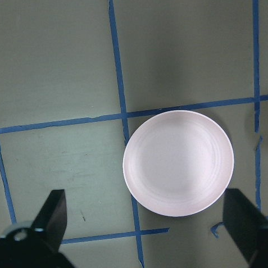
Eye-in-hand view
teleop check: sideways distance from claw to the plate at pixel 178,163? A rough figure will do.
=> 8 cm to the right
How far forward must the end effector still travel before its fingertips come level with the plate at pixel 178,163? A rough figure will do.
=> 32 cm
